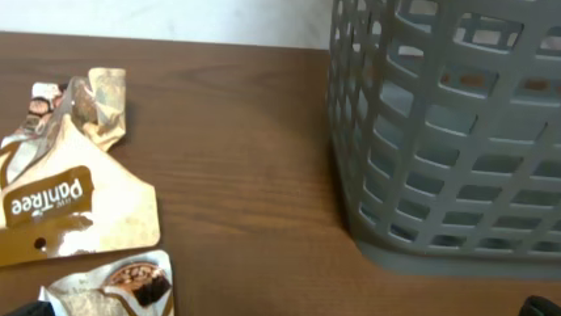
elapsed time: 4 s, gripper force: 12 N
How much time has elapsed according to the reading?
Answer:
4 s
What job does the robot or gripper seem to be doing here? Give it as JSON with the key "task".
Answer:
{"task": "apparently clearing used wrappers off the table into the basket"}
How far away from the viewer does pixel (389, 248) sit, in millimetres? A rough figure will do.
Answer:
302 millimeters
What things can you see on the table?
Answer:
Crumpled snack packaging and a plastic basket
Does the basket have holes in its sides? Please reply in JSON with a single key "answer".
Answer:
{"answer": "yes"}
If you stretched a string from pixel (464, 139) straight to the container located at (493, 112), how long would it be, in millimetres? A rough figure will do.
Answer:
19 millimeters
